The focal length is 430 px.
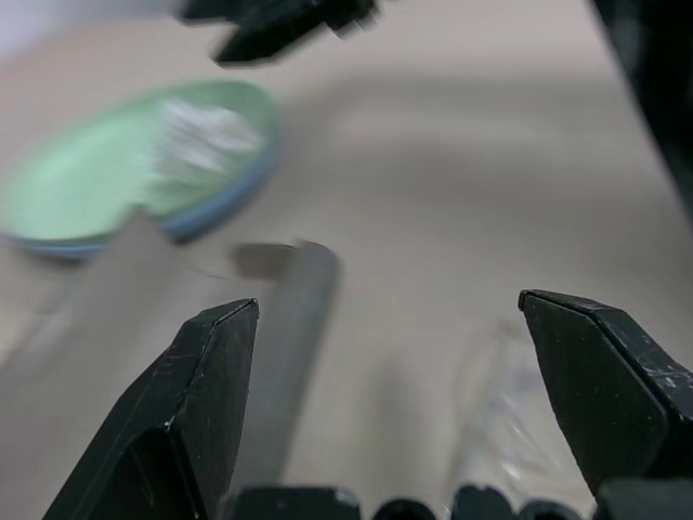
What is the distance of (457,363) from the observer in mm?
178

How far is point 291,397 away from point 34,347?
9.8 cm

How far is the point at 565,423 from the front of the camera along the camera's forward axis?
0.084m

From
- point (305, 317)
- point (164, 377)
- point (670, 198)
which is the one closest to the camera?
point (164, 377)

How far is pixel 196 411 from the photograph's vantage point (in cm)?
6.4

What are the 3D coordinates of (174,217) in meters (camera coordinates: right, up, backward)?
(-0.103, 0.027, -0.253)

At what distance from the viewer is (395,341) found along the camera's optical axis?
0.189 metres

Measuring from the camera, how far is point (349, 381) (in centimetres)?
17.9

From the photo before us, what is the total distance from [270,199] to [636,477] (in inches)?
9.19

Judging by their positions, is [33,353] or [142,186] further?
[142,186]

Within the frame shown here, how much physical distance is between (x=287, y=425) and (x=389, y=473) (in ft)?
0.143

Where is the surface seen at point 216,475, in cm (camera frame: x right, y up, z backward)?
(-2.1, -3.5, -6.9)

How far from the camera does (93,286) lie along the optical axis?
0.182 m

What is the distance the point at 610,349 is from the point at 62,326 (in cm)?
18.5

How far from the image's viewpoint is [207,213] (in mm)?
259

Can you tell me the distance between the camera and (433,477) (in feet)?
0.493

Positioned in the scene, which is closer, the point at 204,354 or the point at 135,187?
the point at 204,354

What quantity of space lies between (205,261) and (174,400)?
18.4cm

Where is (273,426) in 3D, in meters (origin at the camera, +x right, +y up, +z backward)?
(-0.028, -0.062, -0.160)

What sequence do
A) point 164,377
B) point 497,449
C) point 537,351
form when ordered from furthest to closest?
point 497,449 → point 537,351 → point 164,377

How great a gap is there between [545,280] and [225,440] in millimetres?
169

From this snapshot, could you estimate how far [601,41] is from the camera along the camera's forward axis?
35.0 centimetres

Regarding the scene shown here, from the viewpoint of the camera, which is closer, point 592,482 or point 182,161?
point 592,482
